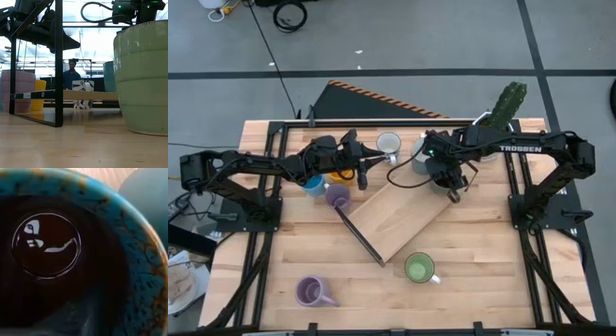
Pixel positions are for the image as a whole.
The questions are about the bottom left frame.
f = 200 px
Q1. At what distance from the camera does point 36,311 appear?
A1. 14.1cm

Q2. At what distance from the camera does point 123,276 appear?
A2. 10.3cm

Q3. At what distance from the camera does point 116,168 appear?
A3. 17.9cm

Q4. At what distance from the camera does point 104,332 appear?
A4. 10.3cm

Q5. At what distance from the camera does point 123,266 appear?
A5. 10.2cm

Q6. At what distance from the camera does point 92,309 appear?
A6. 7.2cm

